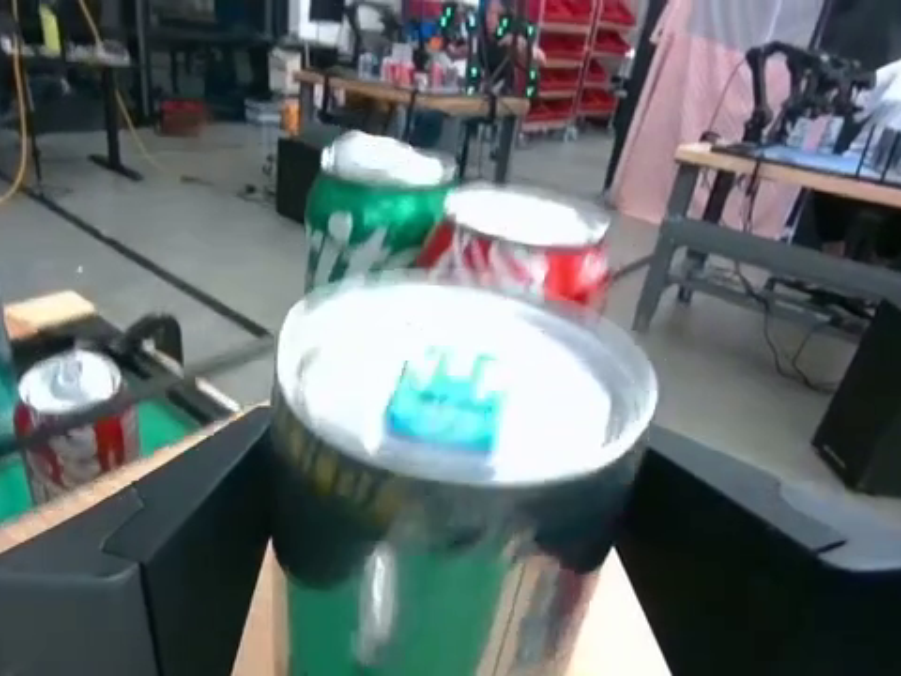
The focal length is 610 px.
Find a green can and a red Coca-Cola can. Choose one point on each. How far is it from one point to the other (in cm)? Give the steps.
Green can: pixel (383, 184), depth ≈ 22.8 cm
Red Coca-Cola can: pixel (517, 237), depth ≈ 18.2 cm
Offset across the image ≈ 4.9 cm
Depth offset = 22.8 - 18.2 = 4.6 cm
Straight-line distance = √(offset across the image² + depth offset²) = √(4.9² + 4.6²) = 6.7 cm
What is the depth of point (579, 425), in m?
0.077
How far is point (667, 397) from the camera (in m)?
2.294
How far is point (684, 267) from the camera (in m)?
2.747
